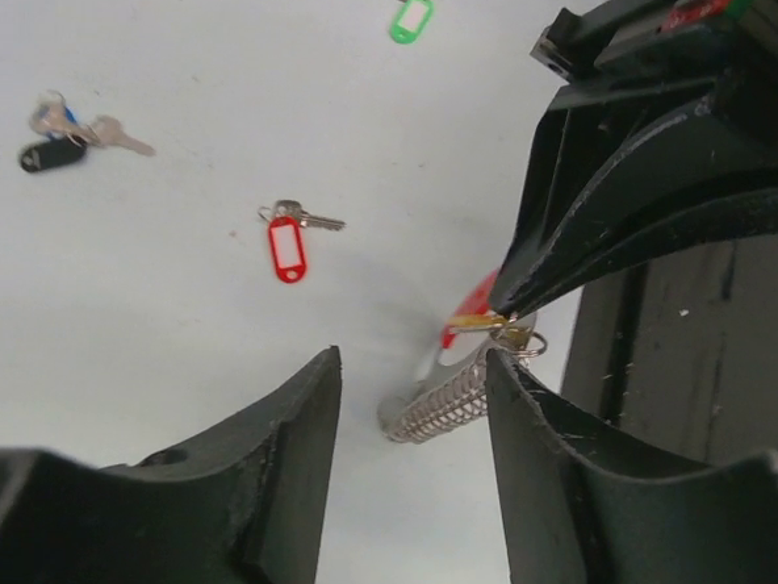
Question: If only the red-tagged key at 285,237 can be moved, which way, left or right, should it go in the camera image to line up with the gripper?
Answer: right

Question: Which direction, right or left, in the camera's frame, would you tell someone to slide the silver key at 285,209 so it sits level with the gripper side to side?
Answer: right

